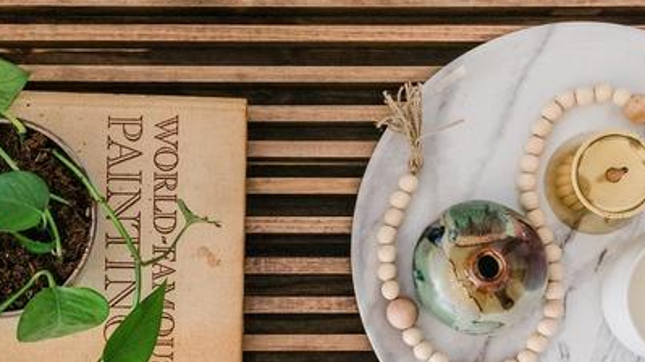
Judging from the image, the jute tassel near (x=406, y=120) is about 0.068 m long.
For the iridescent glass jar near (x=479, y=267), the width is 0.099 m.
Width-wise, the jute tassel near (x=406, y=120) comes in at 0.033 m.
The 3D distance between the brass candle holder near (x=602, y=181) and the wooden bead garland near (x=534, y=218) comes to 0.060 m.
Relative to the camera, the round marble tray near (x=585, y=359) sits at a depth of 0.920 m.
